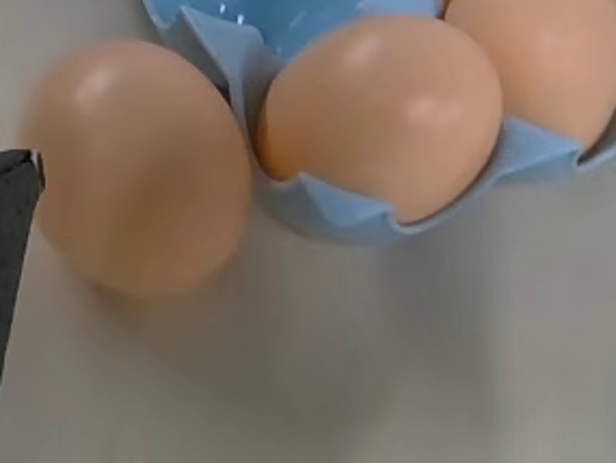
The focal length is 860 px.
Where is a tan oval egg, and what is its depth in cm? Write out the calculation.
Pixel: (385, 109)
Edge pixels: (280, 73), (492, 146)
Apparent span = √((492 - 280)² + (146 - 73)²) = 224 px
Actual span ≈ 4.1 cm
Distance = focal length × actual span / apparent span = 860 × 4.1 / 224 = 15.7 cm
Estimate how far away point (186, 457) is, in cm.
13.1
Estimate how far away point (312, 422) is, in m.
0.141
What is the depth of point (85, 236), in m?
0.138
